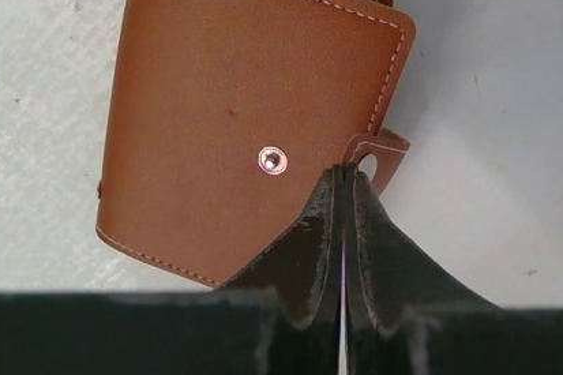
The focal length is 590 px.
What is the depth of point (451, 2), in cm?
17.0
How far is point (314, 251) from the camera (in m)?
0.09
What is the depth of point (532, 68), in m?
0.18
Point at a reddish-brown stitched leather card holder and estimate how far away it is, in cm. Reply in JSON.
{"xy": [262, 55], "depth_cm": 15.7}
